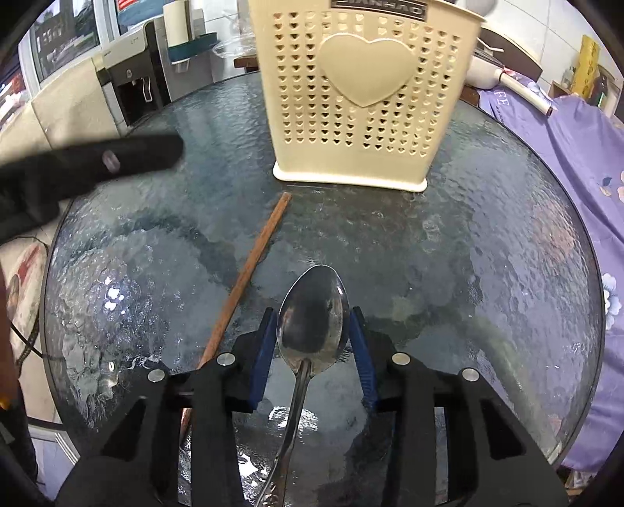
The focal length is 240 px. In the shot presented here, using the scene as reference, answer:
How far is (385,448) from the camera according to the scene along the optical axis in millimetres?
89

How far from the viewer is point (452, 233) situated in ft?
0.544

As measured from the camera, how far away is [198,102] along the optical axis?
1.124ft

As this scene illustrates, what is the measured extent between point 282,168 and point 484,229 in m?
0.184

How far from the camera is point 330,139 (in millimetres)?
161

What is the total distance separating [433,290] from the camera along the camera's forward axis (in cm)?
14.0

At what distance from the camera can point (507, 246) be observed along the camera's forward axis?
0.159 meters

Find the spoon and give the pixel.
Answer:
[312,312]

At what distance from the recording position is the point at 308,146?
0.551ft

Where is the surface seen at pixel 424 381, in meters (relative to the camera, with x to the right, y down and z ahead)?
(0.036, 0.041, 0.062)

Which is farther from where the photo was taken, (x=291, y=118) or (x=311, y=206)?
(x=311, y=206)

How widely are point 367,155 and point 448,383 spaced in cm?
15.8

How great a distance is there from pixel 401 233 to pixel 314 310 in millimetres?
91

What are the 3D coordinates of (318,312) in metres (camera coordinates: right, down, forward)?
(0.004, 0.031, 0.118)

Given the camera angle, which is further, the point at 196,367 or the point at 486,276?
the point at 486,276

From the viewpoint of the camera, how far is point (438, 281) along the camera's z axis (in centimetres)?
14.4

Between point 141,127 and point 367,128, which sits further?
point 141,127

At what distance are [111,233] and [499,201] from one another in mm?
395
